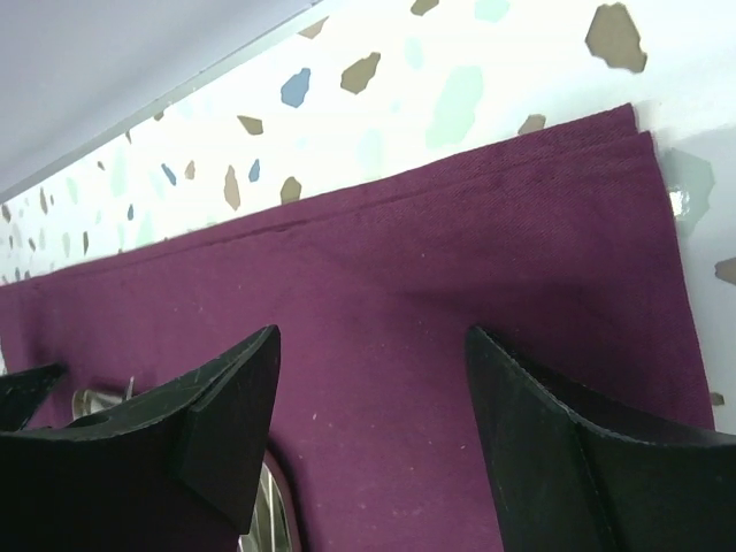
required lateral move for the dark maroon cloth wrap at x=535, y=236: Right.
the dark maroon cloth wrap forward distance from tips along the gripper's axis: 11 millimeters.
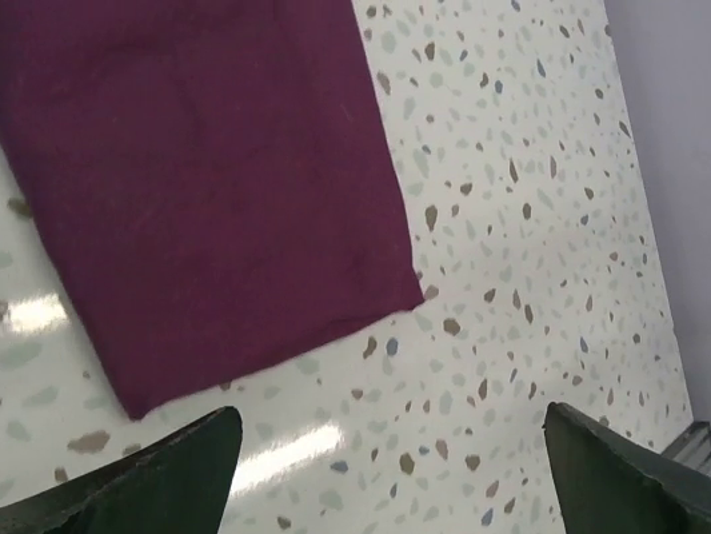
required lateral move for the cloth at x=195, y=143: Left.
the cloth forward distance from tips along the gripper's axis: 215 millimeters.
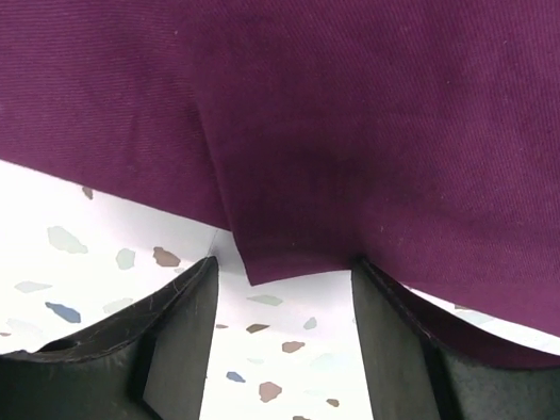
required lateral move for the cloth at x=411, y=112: Right.
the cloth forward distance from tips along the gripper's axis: 9 millimeters.
